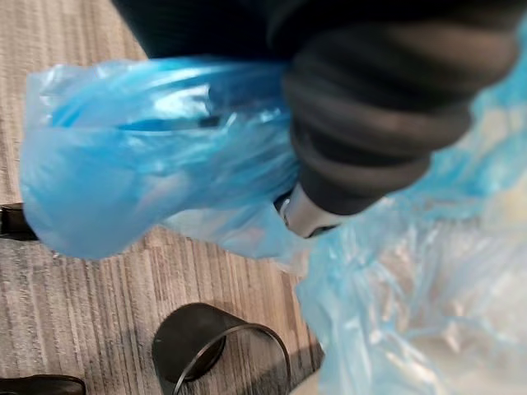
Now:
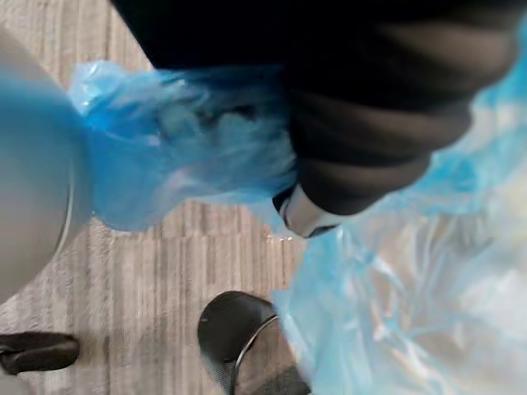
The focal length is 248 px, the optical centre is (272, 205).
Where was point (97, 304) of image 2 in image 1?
[24, 343]
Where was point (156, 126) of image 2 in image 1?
moved
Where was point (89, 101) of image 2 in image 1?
moved
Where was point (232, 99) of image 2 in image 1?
moved
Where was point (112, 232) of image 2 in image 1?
[30, 262]
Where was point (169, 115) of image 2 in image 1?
moved
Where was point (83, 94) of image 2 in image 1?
moved
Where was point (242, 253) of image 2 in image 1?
[196, 262]
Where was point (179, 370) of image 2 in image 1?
out of view
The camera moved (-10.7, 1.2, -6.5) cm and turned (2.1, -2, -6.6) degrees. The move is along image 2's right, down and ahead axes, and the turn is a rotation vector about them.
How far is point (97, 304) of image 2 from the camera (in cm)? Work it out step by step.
Match in image 1: (24, 343)
Lens distortion: too large to triangulate
Depth by eye ≈ 53.8 cm
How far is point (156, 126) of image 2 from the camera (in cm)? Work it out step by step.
Match in image 1: it moved, so can't triangulate
Depth by eye ≈ 8.7 cm
